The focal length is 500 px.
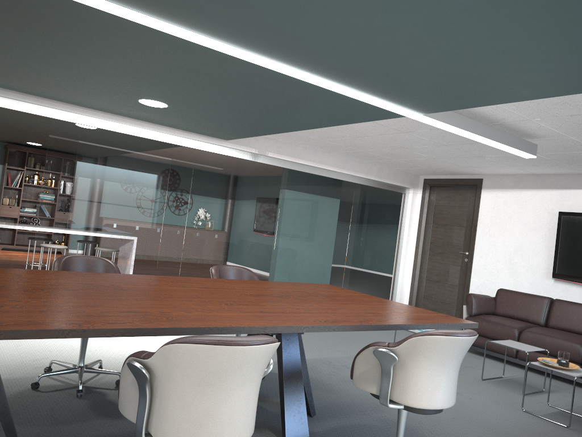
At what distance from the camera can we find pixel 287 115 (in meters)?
4.18

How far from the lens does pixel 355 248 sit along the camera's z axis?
7399 millimetres

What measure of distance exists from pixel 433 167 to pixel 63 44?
5.15m

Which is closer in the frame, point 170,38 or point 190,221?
point 170,38

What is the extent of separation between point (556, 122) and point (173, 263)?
160 inches

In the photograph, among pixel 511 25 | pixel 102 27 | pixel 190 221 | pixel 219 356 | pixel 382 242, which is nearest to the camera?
pixel 219 356

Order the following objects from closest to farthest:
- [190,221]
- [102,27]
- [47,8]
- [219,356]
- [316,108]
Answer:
[219,356], [47,8], [102,27], [316,108], [190,221]

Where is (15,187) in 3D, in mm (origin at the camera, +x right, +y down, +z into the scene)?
(-5184, -583, 9489)

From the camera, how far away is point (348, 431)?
289cm

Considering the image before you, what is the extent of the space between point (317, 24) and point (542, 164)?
4.45 m

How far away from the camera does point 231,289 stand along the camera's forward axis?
9.88 feet

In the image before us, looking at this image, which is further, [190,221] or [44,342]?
[190,221]

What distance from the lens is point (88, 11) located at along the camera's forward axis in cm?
245

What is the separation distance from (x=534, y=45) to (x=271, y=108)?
220 centimetres

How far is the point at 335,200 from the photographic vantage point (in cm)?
711

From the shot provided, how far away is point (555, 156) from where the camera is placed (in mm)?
5191

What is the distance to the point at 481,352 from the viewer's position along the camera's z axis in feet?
18.6

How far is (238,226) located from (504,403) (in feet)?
11.6

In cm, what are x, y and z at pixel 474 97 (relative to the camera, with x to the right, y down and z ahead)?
(110, -73, 303)

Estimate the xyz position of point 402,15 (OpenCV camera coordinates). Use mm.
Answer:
(452, -827, 2052)

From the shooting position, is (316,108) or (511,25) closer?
(511,25)

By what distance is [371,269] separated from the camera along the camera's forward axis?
7622 mm

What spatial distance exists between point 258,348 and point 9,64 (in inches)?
128
